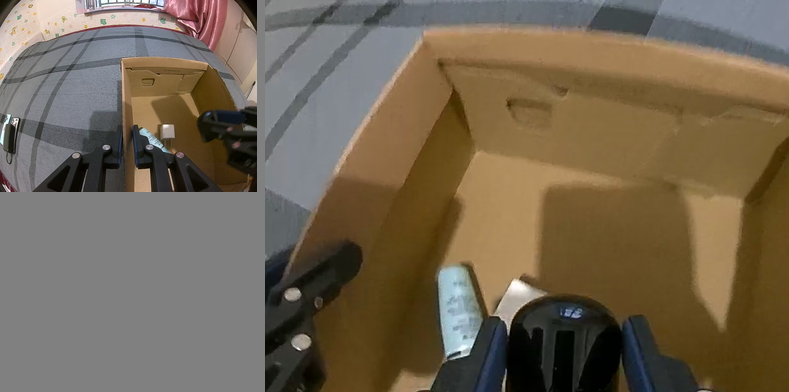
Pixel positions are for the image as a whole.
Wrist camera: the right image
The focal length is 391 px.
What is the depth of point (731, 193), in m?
0.24
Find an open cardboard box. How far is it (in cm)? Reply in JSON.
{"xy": [624, 53], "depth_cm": 17.1}
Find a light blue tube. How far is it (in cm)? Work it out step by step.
Position in the image: (459, 304)
Opposite edges: (439, 313), (481, 310)
Size in pixels = √((481 − 439)² + (313 − 310)²) = 42 px
Physical size ≈ 2.5 cm
Depth = focal length × physical size / size in pixels = 391 × 2.5 / 42 = 23.3 cm
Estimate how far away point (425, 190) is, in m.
0.23
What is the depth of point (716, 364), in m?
0.21
